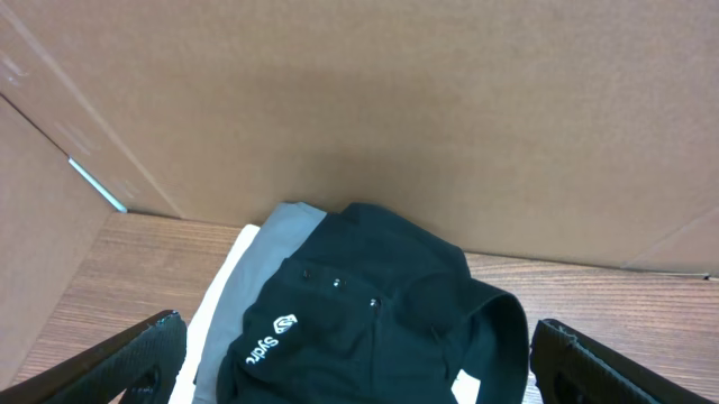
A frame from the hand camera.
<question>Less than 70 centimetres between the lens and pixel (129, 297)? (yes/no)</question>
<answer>Yes</answer>
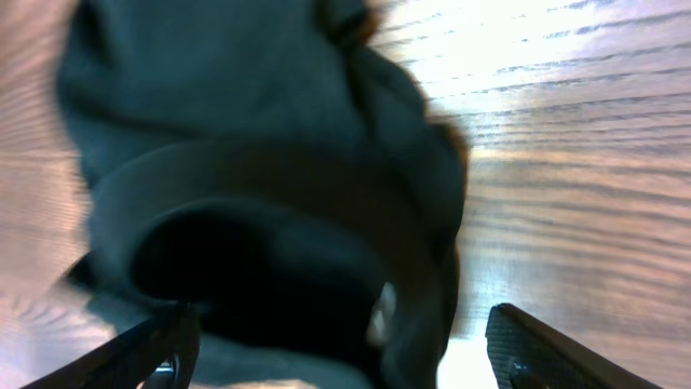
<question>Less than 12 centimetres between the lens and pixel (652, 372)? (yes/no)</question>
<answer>No</answer>
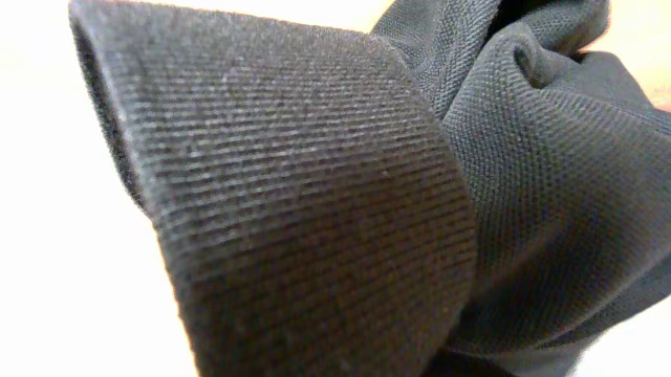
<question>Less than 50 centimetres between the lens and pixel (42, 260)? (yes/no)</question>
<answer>Yes</answer>
